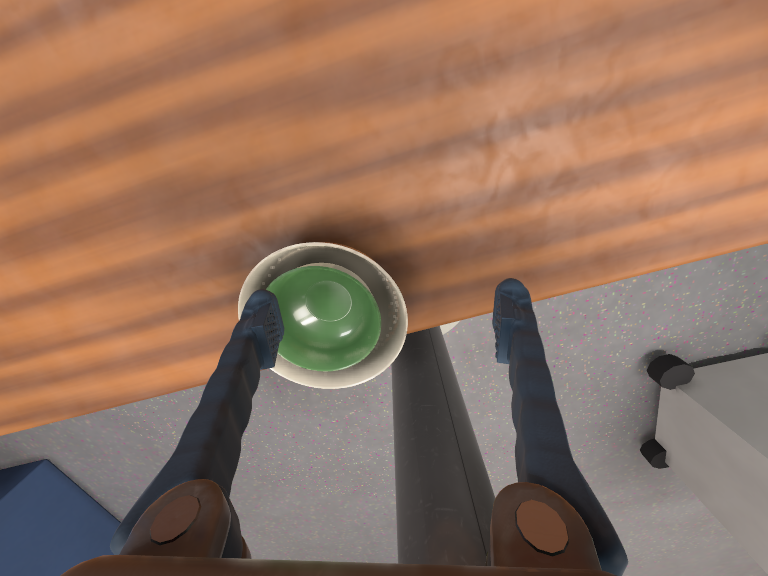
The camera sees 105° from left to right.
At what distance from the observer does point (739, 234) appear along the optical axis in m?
0.29

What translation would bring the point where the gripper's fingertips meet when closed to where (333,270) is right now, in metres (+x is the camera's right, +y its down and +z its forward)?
(-0.042, -0.026, 0.066)

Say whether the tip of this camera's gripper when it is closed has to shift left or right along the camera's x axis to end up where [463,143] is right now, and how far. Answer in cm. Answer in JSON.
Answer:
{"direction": "right", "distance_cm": 6.9}

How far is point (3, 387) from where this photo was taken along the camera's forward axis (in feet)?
1.22

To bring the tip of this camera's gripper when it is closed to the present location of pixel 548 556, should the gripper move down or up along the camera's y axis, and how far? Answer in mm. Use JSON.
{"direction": "down", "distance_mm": 37}

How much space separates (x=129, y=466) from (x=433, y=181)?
234.5 cm

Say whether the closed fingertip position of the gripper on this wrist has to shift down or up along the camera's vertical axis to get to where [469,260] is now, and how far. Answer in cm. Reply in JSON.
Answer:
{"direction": "up", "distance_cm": 4.0}

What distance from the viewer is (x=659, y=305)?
1247mm

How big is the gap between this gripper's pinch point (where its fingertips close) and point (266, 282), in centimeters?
15.1

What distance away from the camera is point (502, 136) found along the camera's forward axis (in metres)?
0.25

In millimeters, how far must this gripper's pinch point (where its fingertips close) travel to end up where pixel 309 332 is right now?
159

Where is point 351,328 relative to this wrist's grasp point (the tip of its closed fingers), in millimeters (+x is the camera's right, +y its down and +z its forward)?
(-35, 31, 133)

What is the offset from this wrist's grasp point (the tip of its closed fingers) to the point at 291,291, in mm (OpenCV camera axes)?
(-92, -8, 115)

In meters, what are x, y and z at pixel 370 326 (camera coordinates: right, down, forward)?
(-0.013, 0.038, 0.290)

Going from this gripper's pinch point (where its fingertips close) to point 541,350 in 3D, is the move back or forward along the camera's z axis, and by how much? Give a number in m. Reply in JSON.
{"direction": "back", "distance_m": 0.065}

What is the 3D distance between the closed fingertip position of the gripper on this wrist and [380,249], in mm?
129

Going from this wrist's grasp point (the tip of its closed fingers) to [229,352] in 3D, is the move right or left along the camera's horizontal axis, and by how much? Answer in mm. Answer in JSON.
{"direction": "left", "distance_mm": 66}

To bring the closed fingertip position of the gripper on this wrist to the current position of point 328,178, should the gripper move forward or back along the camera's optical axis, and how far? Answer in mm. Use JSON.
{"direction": "forward", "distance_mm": 91}

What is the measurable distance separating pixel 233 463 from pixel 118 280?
0.32 meters

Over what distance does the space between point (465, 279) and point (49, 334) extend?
47.6 cm
